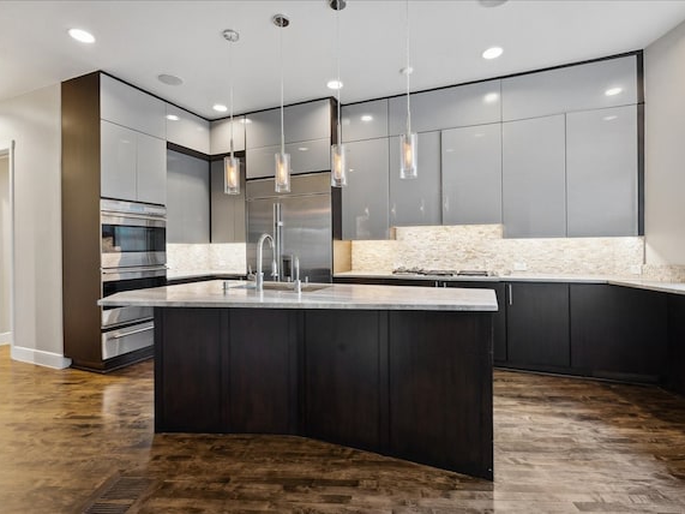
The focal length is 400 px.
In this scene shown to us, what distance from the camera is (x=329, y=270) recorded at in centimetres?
490

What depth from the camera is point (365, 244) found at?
546cm

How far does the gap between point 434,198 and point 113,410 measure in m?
3.80

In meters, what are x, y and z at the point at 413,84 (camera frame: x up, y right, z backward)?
(1.97, 0.81, -4.59)

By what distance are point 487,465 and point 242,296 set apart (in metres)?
1.72

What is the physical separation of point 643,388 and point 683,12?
316 centimetres

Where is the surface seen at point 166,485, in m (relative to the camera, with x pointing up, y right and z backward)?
(-1.21, -0.94, -2.12)

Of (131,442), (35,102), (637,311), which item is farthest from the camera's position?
(35,102)

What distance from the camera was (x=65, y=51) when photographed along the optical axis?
12.0 feet

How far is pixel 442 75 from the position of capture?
435cm

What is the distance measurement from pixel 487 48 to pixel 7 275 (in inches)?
264

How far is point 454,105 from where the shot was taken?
463cm

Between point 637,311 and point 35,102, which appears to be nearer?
point 637,311

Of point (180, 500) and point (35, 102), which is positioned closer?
point (180, 500)

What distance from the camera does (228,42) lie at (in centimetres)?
358

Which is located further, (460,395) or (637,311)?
(637,311)

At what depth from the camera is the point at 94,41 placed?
352 centimetres

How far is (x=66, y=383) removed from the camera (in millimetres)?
3835

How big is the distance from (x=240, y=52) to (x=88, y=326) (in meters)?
3.18

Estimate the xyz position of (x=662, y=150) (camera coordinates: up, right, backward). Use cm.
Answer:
(97, 292, -365)

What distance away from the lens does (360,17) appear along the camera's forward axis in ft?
10.6

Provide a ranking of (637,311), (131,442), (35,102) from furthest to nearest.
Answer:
(35,102) → (637,311) → (131,442)

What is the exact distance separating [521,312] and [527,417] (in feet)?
4.30
